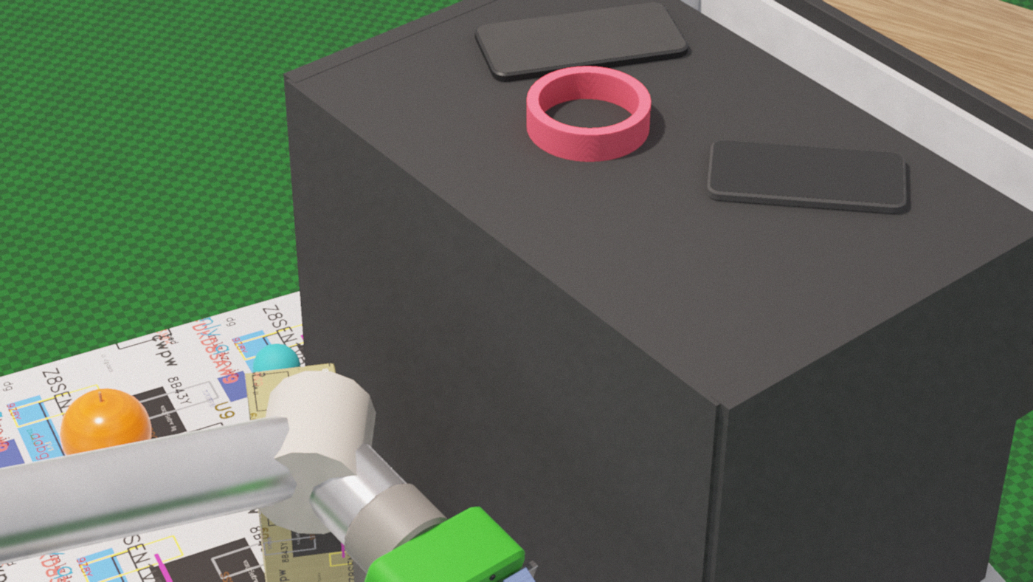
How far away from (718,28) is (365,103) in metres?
0.301

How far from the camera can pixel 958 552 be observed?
5.632 ft

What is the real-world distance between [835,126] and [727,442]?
34.1 centimetres

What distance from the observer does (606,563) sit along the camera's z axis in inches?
62.64

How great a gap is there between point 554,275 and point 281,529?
334mm

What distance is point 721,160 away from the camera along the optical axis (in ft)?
5.235

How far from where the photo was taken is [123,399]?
184.0 centimetres

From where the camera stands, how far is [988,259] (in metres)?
1.516

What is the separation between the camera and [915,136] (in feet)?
5.820

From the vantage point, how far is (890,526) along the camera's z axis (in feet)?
5.308

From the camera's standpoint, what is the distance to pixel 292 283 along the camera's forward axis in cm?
319.3

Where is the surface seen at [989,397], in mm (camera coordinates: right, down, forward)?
(353, 80, 1619)

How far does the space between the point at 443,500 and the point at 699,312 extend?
1.254 feet

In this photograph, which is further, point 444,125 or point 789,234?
point 444,125

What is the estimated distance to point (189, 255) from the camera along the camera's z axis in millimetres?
3245

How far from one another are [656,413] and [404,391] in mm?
340

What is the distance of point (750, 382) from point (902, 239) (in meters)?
0.197

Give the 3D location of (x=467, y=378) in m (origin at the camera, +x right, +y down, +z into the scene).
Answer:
(-0.037, 0.066, 1.649)

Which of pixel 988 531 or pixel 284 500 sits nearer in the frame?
pixel 284 500

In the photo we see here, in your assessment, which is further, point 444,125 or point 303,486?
point 444,125

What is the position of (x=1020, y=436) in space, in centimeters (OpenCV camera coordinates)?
(68.2, 19.6, 293.8)
